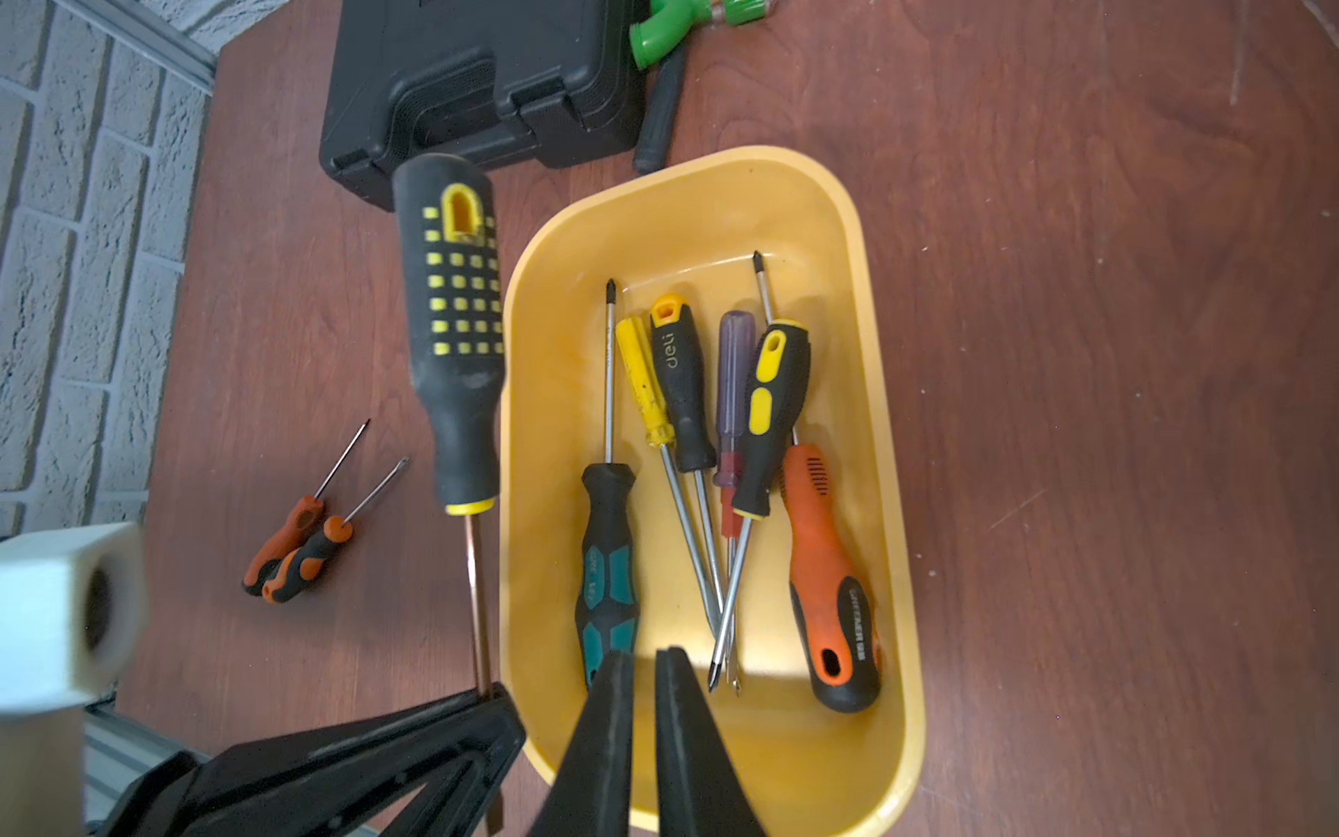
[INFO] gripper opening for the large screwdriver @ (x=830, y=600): 2.7 centimeters
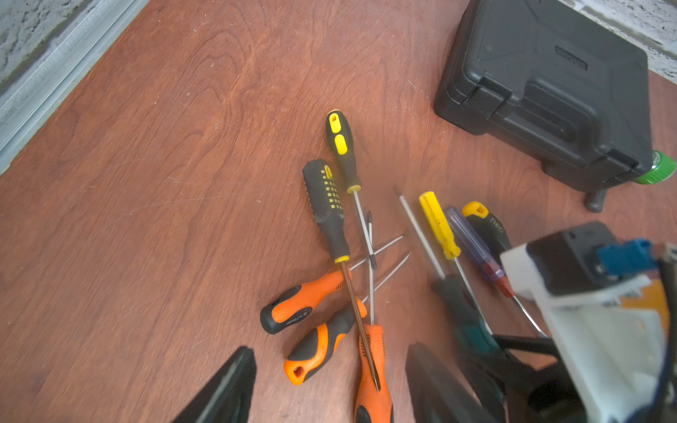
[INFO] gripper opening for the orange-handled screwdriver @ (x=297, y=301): 2.4 centimeters
